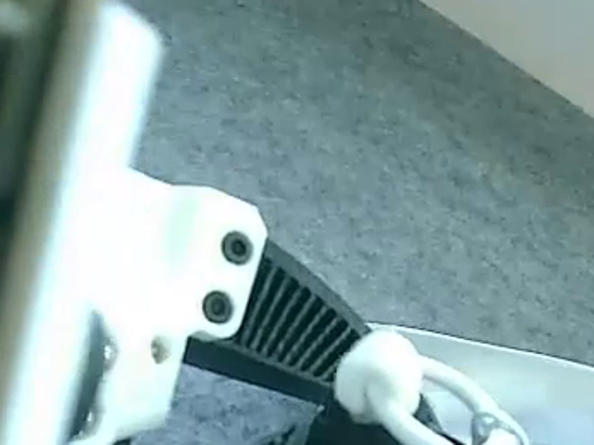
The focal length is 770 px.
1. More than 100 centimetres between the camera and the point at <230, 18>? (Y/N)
N
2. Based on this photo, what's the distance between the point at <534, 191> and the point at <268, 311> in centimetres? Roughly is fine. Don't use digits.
thirty-five centimetres
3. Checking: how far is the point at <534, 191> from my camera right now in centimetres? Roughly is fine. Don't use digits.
forty-five centimetres
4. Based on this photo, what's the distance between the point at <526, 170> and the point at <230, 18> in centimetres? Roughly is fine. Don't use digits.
twenty centimetres
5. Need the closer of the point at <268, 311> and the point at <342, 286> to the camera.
the point at <268, 311>
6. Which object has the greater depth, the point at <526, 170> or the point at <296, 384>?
the point at <526, 170>
